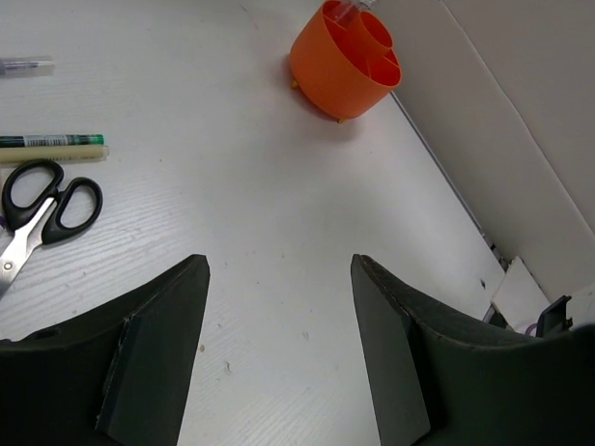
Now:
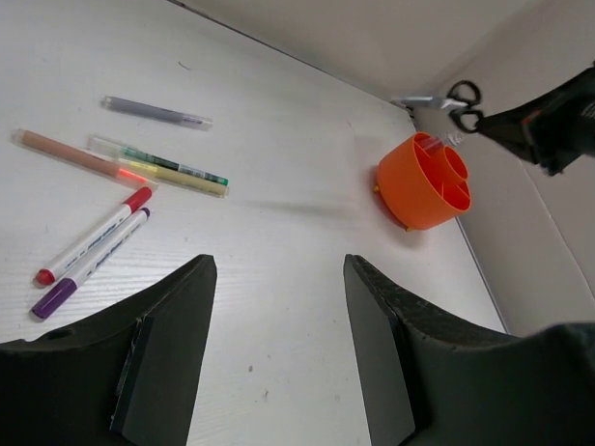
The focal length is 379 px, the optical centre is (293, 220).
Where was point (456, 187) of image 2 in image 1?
[382, 59]
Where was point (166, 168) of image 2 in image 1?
[6, 147]
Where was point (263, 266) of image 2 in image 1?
[182, 227]
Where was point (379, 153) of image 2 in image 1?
[287, 36]
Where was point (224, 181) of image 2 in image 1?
[98, 139]
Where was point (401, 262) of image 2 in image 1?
[340, 160]
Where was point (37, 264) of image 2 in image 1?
out of view
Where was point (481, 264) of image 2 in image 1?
[422, 132]
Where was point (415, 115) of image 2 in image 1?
out of view
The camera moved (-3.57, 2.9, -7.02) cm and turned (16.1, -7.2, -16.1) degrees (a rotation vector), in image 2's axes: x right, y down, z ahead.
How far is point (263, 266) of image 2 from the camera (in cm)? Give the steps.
Same point in image 1: (182, 227)
Lens distortion: small
With the camera's turn undone = (182, 227) rotated by (-16.1, 7.2, 16.1) degrees = (216, 309)
Disparity in x = 216 - 263 = -47 px
Pixels from centre = 216 - 293 = -77 px
Depth = (focal length * move right - pixels from centre * move ahead) / disparity = (379 * (-3.57) - (-77) * (-7.02)) / (-47) = (-1353.03 - 540.54) / (-47) = -1893.57 / (-47) = 40.3 cm
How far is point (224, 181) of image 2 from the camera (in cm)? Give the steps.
Same point in image 1: (98, 139)
Lens distortion: small
With the camera's turn undone = (98, 139) rotated by (-16.1, 7.2, 16.1) degrees = (173, 207)
Disparity in x = 173 - 224 = -51 px
Pixels from centre = 173 - 293 = -120 px
Depth = (focal length * move right - pixels from centre * move ahead) / disparity = (379 * (-3.57) - (-120) * (-7.02)) / (-51) = (-1353.03 - 842.4) / (-51) = -2195.43 / (-51) = 43.0 cm
